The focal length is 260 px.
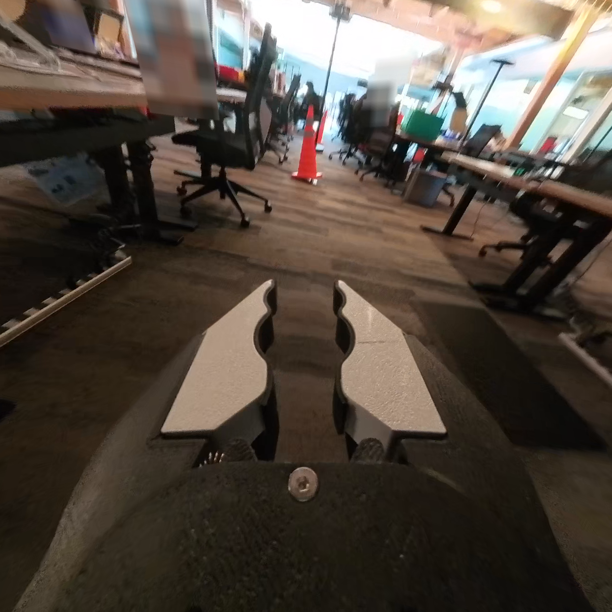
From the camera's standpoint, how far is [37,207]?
1.375 meters

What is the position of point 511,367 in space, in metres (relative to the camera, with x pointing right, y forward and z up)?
(0.905, 1.131, -0.270)

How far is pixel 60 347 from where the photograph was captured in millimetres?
783

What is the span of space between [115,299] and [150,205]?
706mm

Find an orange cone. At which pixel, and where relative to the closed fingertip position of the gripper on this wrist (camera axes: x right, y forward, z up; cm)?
(308, 145), offset (2.4, 278.2, 181.7)

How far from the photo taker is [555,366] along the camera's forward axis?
47.32 inches

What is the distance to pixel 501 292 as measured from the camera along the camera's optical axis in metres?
1.686

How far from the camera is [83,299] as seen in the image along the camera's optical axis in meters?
0.950

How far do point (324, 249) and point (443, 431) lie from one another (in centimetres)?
175.2

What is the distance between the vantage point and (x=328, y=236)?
6.410 ft

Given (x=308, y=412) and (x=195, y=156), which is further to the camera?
(x=195, y=156)

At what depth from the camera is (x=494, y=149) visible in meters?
4.196

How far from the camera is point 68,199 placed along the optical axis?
1307 millimetres

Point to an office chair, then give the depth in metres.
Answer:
(225,149), 1.498 metres

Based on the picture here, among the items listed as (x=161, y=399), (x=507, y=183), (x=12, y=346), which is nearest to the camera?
(x=161, y=399)

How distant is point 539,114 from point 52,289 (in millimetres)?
7406

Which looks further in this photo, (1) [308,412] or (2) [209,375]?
(1) [308,412]

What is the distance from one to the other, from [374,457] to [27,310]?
1159 millimetres

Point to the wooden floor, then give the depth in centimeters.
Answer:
(314, 231), 196.3 centimeters

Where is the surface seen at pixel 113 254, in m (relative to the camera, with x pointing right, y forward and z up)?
(-0.822, 1.098, 0.221)
